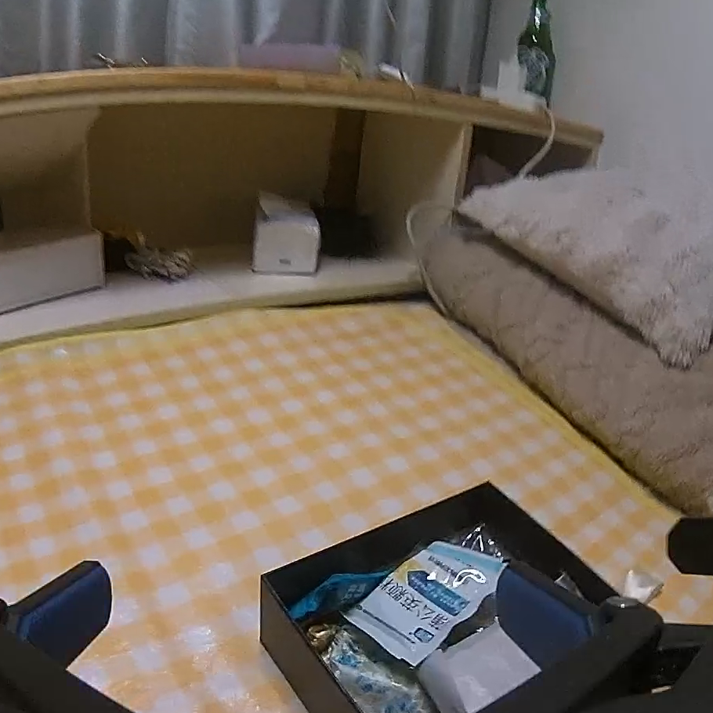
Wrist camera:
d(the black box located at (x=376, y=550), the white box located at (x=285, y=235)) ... 20.9 in
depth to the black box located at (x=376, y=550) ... 15.5 in
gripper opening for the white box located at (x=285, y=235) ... 3.6 in
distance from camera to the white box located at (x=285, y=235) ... 30.8 in
